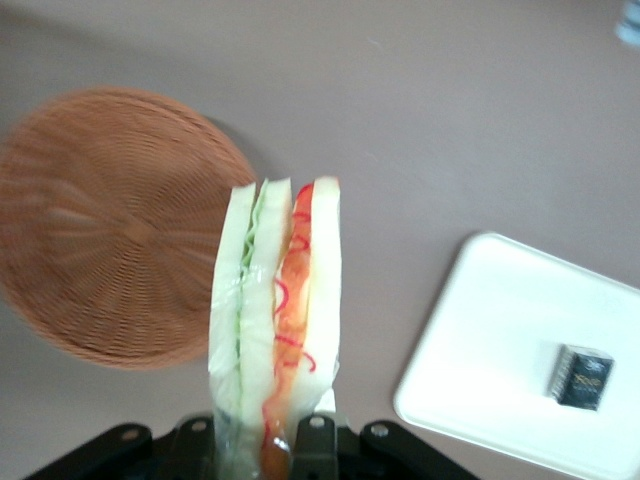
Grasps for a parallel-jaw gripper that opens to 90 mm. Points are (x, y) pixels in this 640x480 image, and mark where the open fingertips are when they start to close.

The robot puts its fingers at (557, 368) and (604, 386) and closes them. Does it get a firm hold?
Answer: Yes

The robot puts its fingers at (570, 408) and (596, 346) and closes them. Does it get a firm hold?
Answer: Yes

